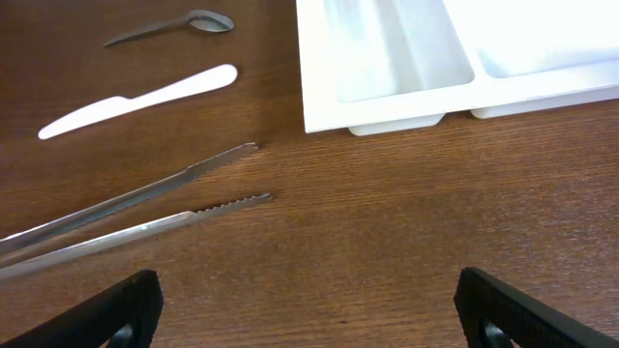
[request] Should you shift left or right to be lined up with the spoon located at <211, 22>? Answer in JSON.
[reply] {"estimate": "left"}
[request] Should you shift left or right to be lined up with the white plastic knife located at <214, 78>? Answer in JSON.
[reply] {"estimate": "left"}
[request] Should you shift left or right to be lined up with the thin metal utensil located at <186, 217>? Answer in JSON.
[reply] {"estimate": "left"}
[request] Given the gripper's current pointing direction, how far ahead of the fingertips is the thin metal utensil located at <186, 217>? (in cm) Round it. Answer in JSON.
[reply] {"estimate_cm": 10}
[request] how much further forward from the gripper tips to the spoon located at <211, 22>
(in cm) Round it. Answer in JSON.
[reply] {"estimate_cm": 25}
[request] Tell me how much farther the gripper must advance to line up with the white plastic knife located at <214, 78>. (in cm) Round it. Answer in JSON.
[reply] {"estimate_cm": 19}
